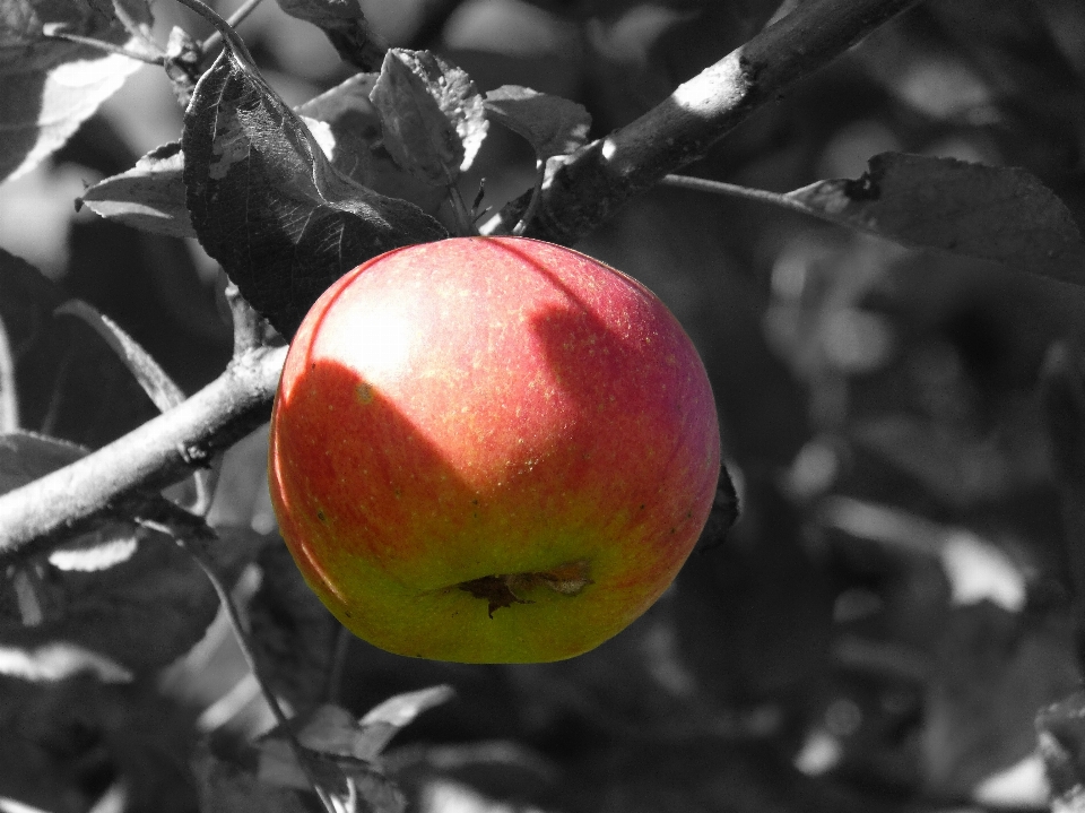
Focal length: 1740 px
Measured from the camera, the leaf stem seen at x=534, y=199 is 11.9 inches away.
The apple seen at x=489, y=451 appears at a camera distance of 10.2 inches.
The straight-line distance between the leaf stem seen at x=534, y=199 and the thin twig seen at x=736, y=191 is 1.5 inches.
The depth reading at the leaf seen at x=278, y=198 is 11.7 inches.
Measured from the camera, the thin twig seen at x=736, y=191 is 12.3 inches away.
